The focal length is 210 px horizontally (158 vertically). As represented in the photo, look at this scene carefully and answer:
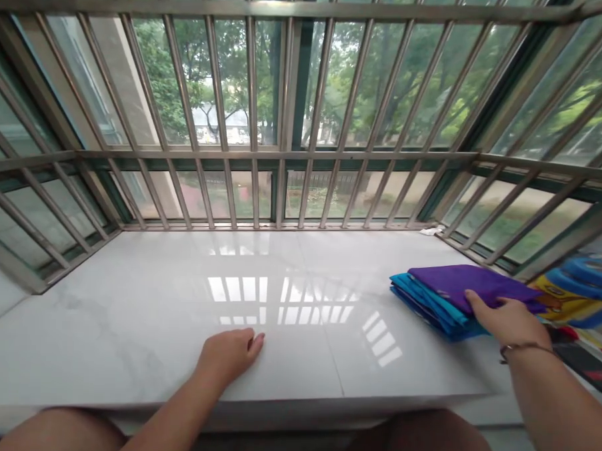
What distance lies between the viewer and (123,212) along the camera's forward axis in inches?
34.36

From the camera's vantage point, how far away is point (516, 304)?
482 millimetres

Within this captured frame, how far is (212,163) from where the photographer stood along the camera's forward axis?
780mm

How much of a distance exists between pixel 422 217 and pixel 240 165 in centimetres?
90.5

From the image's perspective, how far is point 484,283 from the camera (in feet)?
1.995

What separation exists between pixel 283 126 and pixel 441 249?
94.2 cm

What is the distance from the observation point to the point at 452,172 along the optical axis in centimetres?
95.1

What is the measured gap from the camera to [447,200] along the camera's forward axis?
3.334ft

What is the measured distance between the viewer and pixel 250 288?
131.9 centimetres

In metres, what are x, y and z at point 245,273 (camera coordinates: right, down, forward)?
(-0.341, 0.372, 1.195)

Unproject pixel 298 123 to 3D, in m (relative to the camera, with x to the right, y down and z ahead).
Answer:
(-0.017, -0.460, 0.695)

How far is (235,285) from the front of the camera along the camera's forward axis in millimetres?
1248

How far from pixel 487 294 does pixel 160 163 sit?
1.101 metres

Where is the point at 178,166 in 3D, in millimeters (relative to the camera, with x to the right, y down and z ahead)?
(-479, -305, 725)

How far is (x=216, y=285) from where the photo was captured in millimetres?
1216

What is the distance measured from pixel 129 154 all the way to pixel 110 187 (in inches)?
11.51
